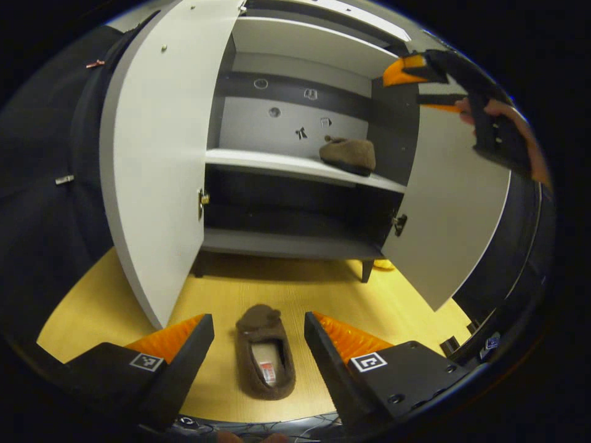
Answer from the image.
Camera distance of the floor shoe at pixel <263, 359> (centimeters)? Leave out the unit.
23
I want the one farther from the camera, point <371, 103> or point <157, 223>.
point <371, 103>
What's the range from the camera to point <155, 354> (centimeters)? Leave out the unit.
6
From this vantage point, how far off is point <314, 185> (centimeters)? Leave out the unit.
65
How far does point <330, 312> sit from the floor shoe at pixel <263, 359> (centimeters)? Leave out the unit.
22
